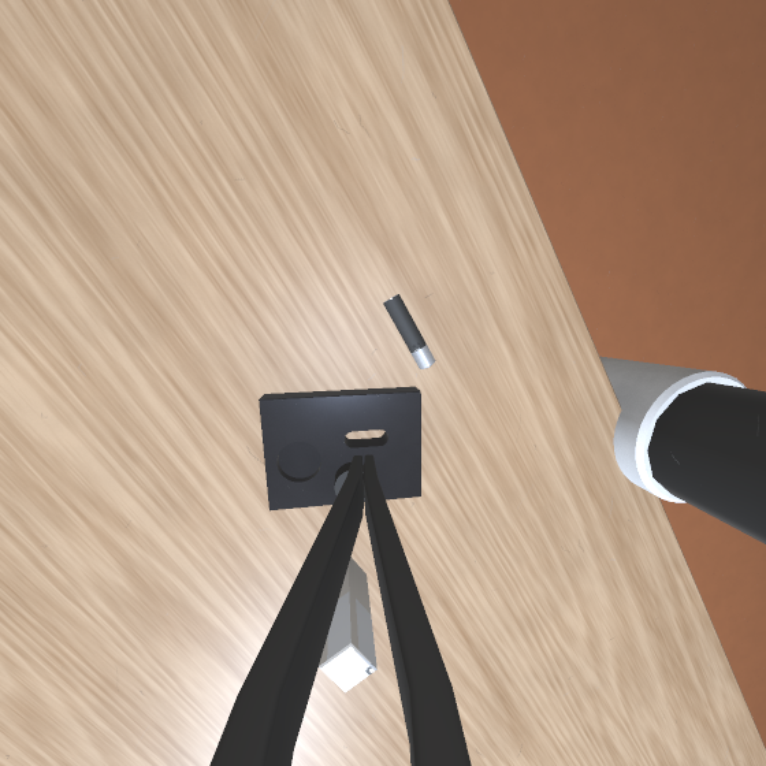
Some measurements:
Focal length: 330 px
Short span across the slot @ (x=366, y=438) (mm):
10
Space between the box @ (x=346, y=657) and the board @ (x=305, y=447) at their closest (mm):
43
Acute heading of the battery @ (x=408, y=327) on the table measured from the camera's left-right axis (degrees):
60
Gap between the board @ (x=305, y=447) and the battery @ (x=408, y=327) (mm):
11
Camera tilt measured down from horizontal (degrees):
77
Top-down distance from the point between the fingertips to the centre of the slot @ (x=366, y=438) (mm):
6
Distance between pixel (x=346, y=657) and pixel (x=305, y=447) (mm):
102
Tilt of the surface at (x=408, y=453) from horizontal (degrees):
0
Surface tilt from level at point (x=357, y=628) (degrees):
90
